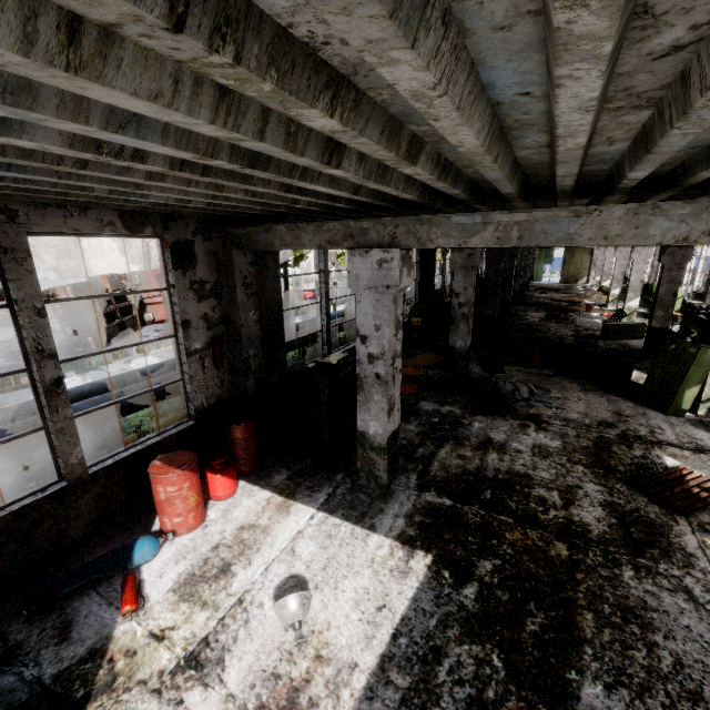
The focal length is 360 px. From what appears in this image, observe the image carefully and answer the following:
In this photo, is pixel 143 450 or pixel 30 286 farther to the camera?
pixel 143 450

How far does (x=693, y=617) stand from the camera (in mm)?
3912

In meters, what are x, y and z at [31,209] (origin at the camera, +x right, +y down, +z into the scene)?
(-3.67, -1.65, 4.03)

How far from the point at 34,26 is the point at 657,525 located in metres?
7.65

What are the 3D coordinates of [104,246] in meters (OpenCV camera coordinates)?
(-16.89, -7.30, 23.97)

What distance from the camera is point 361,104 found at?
1.76 m

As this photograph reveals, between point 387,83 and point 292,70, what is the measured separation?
0.54 metres

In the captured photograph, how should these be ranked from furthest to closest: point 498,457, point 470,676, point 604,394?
point 604,394, point 498,457, point 470,676

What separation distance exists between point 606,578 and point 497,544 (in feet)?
4.12

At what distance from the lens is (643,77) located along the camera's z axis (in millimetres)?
1624

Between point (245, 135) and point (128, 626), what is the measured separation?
4.98 meters

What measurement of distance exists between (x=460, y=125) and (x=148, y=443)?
6.04 m

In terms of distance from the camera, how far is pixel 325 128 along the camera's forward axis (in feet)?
5.73

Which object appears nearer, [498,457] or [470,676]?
[470,676]

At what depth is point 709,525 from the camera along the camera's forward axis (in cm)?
520

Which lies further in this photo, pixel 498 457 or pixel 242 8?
pixel 498 457

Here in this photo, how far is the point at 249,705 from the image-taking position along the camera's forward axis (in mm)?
3207

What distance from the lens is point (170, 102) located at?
148 centimetres

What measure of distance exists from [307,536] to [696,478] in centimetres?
678

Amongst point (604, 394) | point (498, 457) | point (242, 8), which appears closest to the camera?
point (242, 8)

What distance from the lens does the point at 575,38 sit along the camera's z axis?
1.02m

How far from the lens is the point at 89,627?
3891mm

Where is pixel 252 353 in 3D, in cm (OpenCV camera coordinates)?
(-204, -3, 705)
